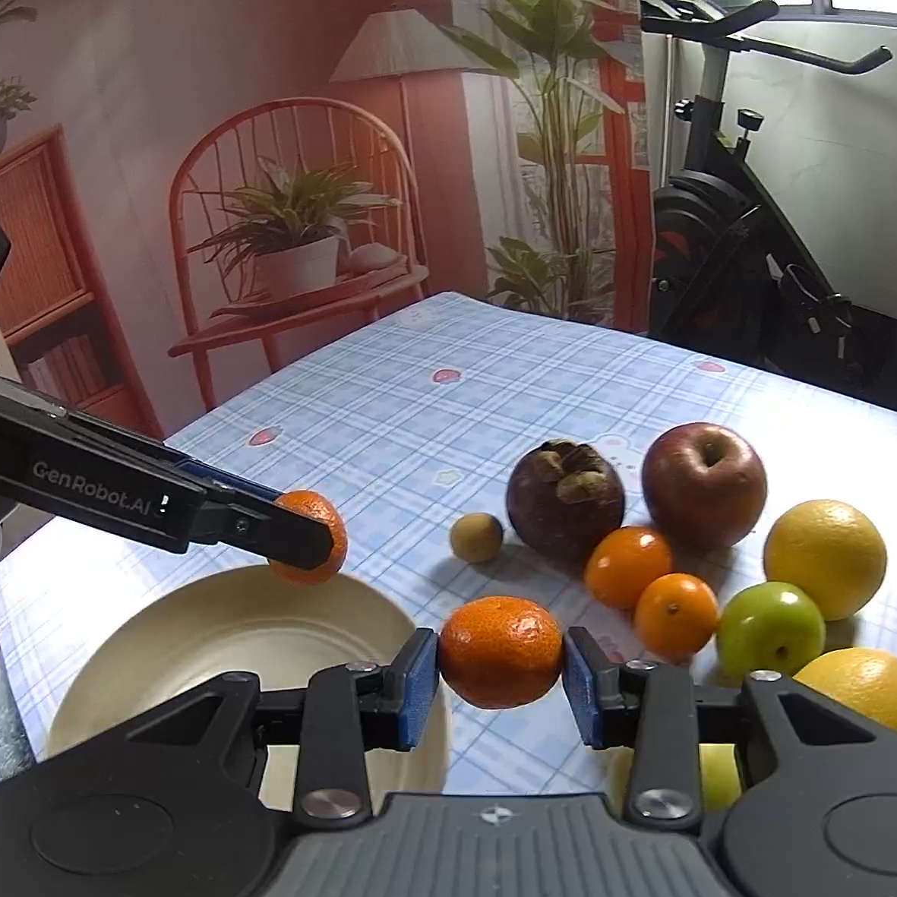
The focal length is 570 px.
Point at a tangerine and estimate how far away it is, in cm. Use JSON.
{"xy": [498, 645], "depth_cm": 12.9}
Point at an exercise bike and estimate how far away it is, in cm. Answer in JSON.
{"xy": [738, 285], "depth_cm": 104.6}
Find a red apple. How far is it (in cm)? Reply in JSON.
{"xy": [705, 478], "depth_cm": 25.2}
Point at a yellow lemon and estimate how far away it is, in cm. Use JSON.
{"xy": [823, 546], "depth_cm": 21.2}
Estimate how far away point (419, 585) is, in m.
0.29
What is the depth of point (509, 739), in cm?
21.5
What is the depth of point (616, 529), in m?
0.27
